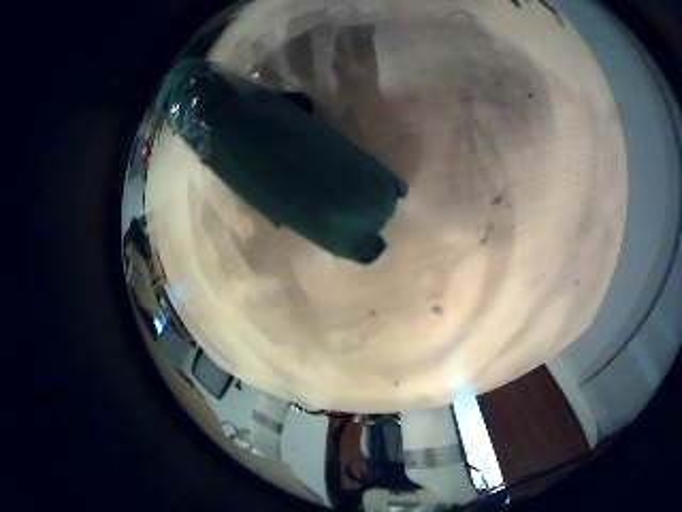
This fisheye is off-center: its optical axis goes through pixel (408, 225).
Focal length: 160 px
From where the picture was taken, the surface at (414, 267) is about 7cm away.
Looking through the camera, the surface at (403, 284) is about 8cm away.
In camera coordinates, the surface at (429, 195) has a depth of 6cm.
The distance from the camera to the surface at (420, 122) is 6cm.
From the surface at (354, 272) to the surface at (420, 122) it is 7cm.
